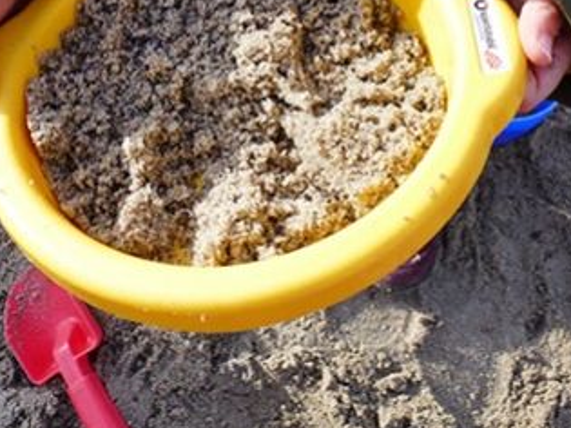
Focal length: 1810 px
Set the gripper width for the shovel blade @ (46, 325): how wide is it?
~5.8 centimeters
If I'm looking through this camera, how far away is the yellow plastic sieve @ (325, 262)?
~70.5 centimeters
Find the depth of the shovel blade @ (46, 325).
~100.9 centimeters
